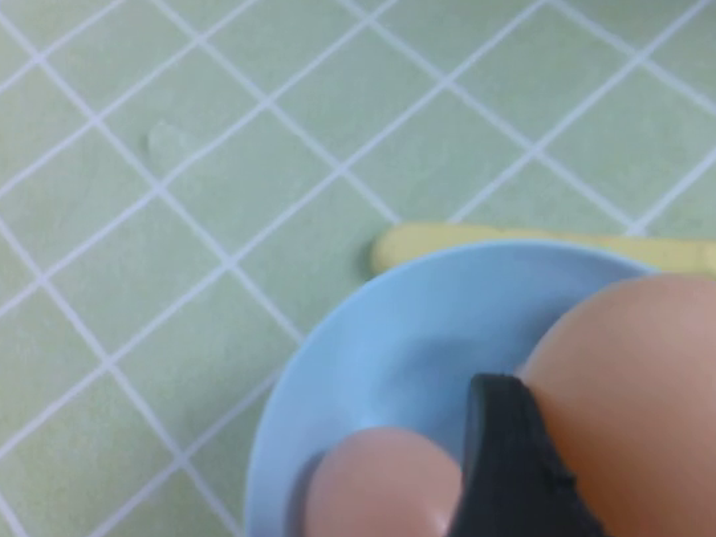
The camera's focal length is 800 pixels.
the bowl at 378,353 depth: 0.226 m
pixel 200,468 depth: 0.252 m
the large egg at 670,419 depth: 0.100 m
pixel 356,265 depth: 0.275 m
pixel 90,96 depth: 0.335 m
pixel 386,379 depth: 0.230 m
